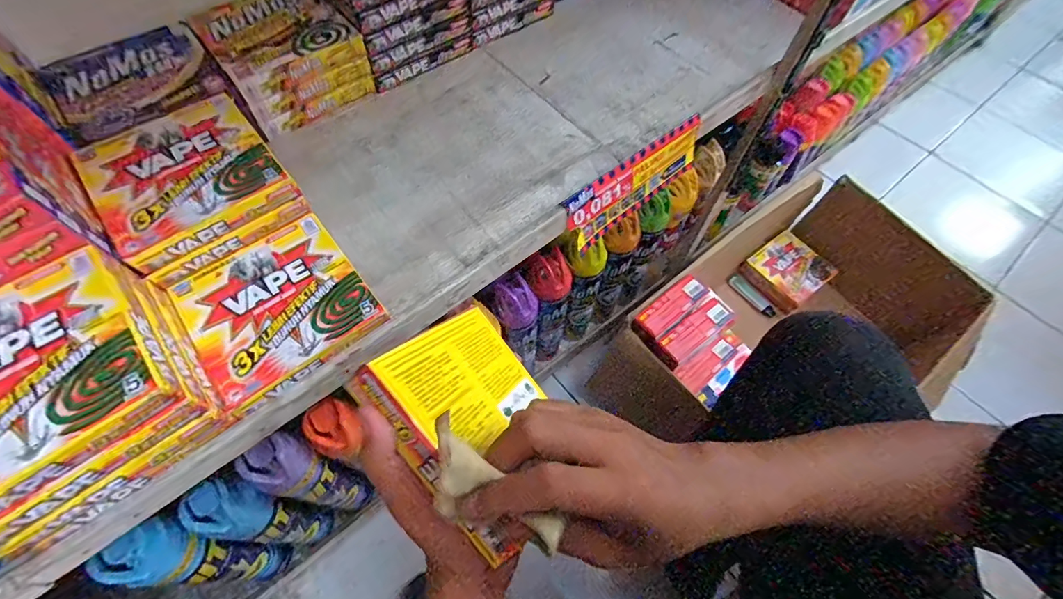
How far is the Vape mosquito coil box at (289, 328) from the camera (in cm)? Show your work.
Opposite edges: (197, 361), (353, 266)
True size: about 15.4 cm
Size in the image = sqrt((353 - 197)^2 + (361 - 266)^2) = 183 px
Focal length: about 450 px
Depth = focal length * true size / size in the image = 450 * 15.4 / 183 = 37.9 cm
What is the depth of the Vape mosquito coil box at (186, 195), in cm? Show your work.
Opposite edges: (100, 219), (261, 136)
True size: about 15.6 cm
Size in the image = sqrt((261 - 100)^2 + (219 - 136)^2) = 181 px
Depth = focal length * true size / size in the image = 450 * 15.6 / 181 = 38.8 cm
